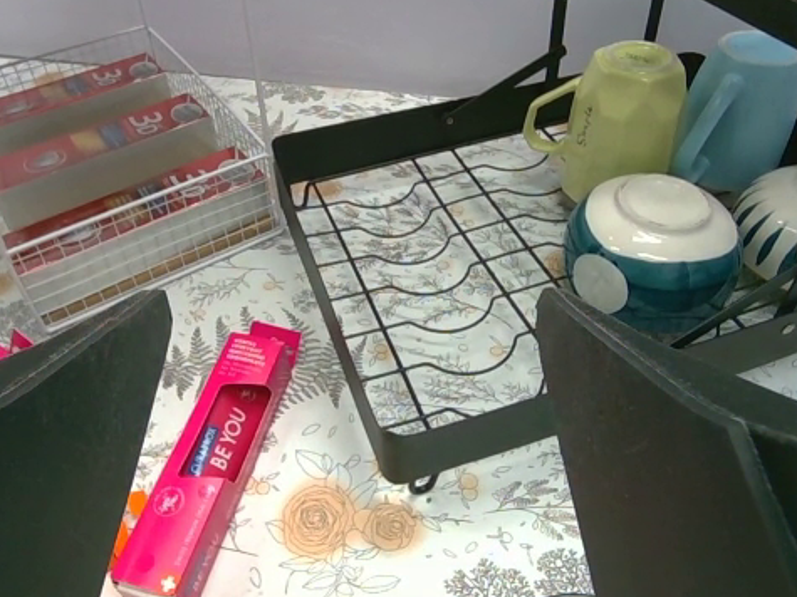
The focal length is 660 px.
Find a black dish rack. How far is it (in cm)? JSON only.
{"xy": [425, 250], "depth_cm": 51.8}
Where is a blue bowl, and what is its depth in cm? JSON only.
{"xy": [651, 245], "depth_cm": 39.8}
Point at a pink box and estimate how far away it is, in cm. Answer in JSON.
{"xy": [163, 565], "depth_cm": 31.7}
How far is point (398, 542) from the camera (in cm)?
35.4
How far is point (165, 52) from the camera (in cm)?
80.1
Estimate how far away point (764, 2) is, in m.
0.278
